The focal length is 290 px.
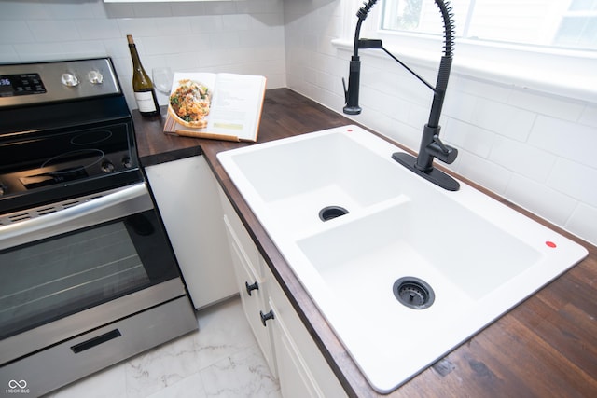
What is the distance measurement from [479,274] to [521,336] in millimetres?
275

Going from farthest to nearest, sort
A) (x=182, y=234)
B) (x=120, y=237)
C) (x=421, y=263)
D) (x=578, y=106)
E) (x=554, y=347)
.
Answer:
(x=182, y=234), (x=120, y=237), (x=421, y=263), (x=578, y=106), (x=554, y=347)

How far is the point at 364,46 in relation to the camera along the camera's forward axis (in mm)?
806

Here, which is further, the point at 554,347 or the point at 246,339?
the point at 246,339

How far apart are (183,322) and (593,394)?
1403 millimetres

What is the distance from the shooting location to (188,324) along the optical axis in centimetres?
142

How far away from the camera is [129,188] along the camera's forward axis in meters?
0.93

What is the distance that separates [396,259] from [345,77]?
810 millimetres

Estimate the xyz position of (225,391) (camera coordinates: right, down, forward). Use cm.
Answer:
(-31, 82, 126)

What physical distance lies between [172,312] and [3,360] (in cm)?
56

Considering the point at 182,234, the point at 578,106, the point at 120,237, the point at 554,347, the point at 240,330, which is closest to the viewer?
the point at 554,347

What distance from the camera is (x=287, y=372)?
0.88m

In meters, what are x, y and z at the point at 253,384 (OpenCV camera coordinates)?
(-0.20, 0.81, 1.28)

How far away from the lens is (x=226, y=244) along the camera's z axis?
1375 millimetres

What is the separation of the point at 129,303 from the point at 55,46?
112 centimetres

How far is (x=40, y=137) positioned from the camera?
1169 millimetres

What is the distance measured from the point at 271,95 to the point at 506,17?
1156mm

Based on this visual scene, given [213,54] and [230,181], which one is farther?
[213,54]

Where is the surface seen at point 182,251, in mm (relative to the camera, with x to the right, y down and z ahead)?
(-507, 228, 1288)

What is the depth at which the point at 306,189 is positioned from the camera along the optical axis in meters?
1.17

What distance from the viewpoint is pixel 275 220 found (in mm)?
706

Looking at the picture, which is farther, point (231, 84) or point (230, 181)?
point (231, 84)

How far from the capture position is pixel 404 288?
764 mm
